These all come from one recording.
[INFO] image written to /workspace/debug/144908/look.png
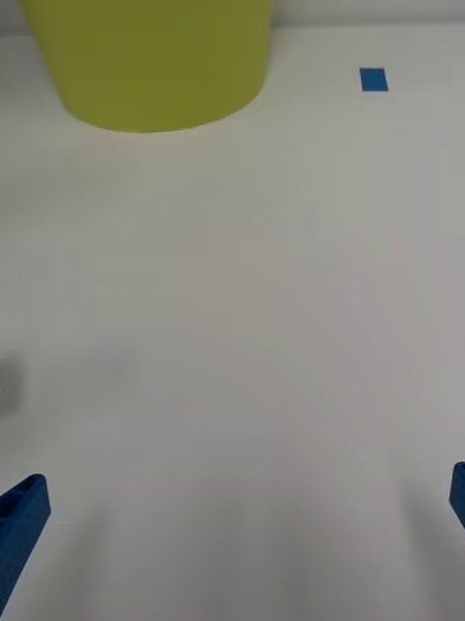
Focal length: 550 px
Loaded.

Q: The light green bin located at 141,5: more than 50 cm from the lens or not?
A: no
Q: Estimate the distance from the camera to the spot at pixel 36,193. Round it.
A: Looking through the camera, the spot at pixel 36,193 is about 35 cm away.
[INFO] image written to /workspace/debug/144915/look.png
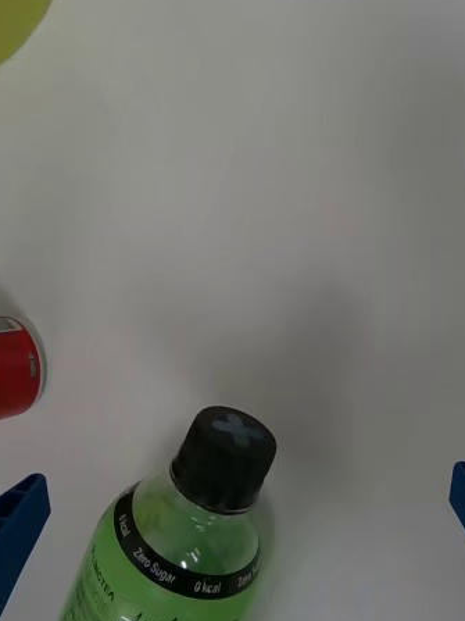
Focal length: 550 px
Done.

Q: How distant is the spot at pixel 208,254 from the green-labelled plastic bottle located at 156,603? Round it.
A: The segment joining the green-labelled plastic bottle located at 156,603 and the spot at pixel 208,254 has a length of 13 cm.
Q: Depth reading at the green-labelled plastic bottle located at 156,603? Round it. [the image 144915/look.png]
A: The z-distance from the camera to the green-labelled plastic bottle located at 156,603 is 17 cm.
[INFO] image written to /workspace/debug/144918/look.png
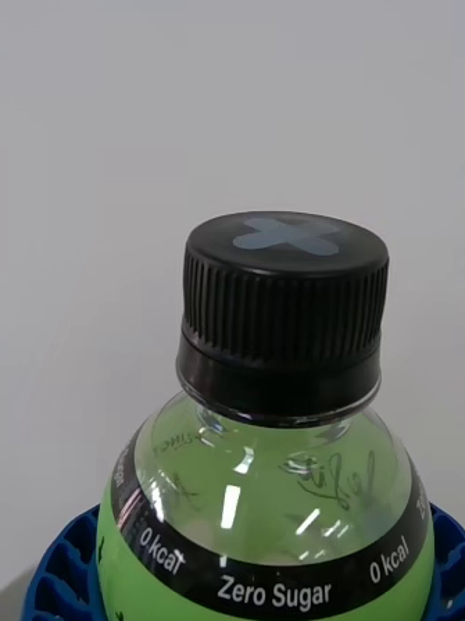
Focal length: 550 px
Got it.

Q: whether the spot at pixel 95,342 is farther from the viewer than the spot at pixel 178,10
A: yes
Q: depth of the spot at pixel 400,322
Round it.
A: Looking through the camera, the spot at pixel 400,322 is about 31 cm away.
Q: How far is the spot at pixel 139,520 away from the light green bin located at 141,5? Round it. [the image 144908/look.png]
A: Straight-line distance, the spot at pixel 139,520 to the light green bin located at 141,5: 27 cm.
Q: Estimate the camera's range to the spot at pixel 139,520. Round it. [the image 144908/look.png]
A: The camera depth at the spot at pixel 139,520 is 20 cm.
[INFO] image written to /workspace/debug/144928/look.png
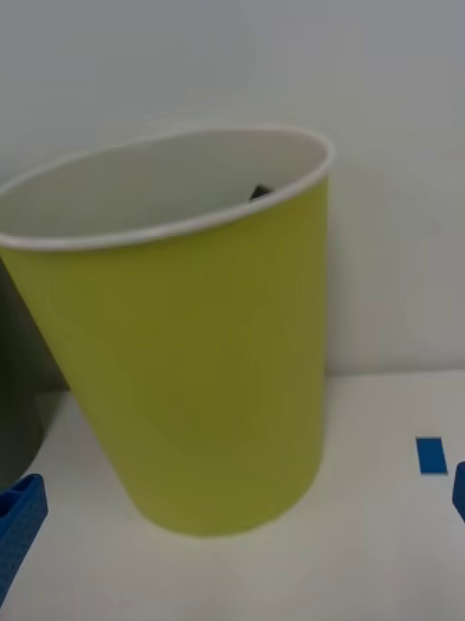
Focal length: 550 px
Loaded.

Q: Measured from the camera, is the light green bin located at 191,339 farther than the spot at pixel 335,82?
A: no
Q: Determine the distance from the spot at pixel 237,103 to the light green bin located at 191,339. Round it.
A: The distance from the spot at pixel 237,103 to the light green bin located at 191,339 is 20 cm.
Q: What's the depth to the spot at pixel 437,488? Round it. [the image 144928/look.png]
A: The spot at pixel 437,488 is at a depth of 37 cm.
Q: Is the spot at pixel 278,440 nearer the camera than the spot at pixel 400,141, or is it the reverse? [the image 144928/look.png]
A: Of the two, the spot at pixel 278,440 and the spot at pixel 400,141, the one nearest the camera is the spot at pixel 278,440.
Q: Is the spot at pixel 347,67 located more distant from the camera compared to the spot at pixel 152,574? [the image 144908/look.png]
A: yes
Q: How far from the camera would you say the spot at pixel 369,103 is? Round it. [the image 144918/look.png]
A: Looking through the camera, the spot at pixel 369,103 is about 31 cm away.
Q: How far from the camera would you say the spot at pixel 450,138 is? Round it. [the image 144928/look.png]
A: The z-distance from the camera to the spot at pixel 450,138 is 38 cm.
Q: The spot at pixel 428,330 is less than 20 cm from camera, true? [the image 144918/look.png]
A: no
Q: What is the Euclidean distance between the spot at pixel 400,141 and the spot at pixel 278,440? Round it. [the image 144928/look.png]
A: A straight line from the spot at pixel 400,141 to the spot at pixel 278,440 would be 23 cm long.
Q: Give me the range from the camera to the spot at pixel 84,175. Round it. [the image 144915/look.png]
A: The camera is separated from the spot at pixel 84,175 by 26 cm.
